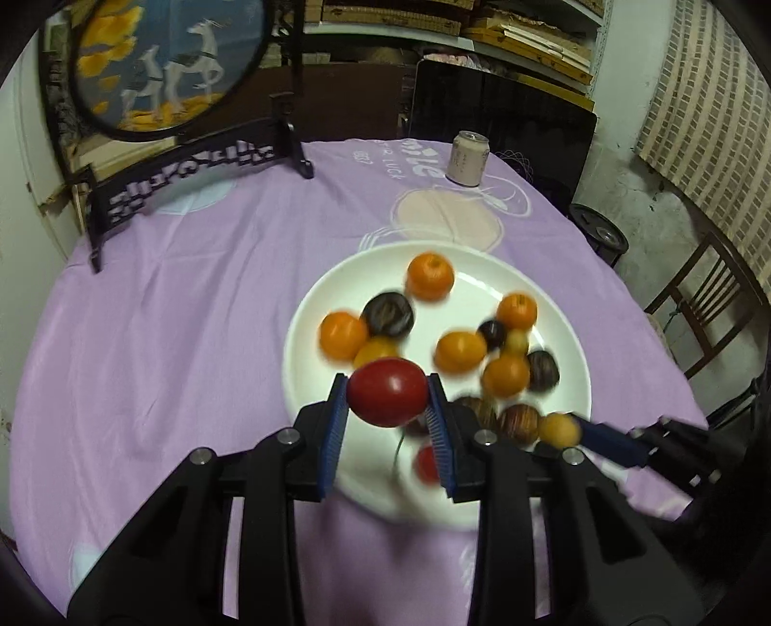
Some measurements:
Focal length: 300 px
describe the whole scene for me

A gripper with black arms holds a shiny red fruit, maybe a tomato, above a white plate of small round fruits and dark brown items. The plate sits on a table with a light purple cloth, along with a can and a decorative panel in a dark carved stand. Behind the table are cluttered shelves, a dark screen-like panel, a chair and a patterned curtain.

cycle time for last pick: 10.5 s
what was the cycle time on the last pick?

10.5 s

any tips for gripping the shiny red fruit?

Squeeze gently with light, even force so the skin doesn't split or bruise.

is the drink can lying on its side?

No, it's standing upright.

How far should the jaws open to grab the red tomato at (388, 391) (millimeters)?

31

